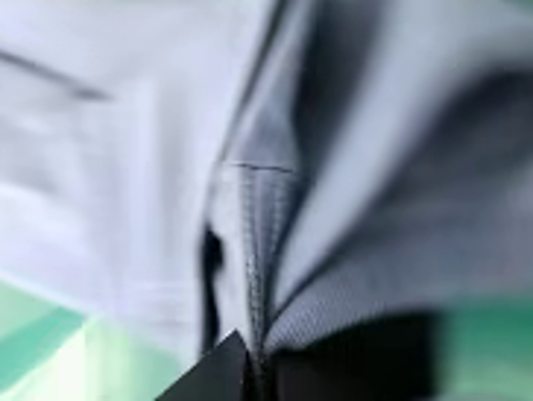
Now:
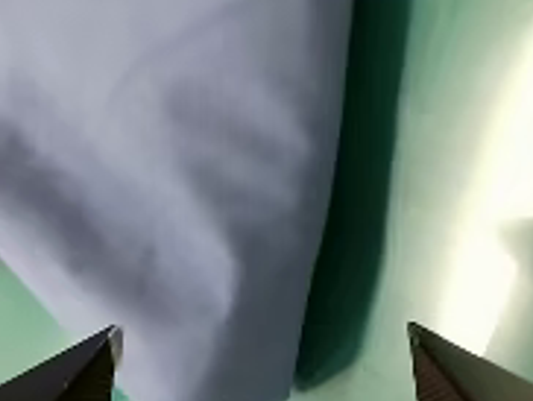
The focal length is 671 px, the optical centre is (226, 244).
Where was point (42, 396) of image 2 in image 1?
on the gripper
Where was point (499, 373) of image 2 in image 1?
on the gripper
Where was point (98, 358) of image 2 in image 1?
on the gripper
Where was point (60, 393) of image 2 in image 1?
on the gripper
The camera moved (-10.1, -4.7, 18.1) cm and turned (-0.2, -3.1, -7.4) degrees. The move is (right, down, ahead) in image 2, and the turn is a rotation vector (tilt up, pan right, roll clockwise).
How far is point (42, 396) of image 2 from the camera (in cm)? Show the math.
In image 1: it moves with the camera, so can't triangulate
Estimated depth ≈ 12.5 cm
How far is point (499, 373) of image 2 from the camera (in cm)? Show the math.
In image 1: it moves with the camera, so can't triangulate
Estimated depth ≈ 13.2 cm
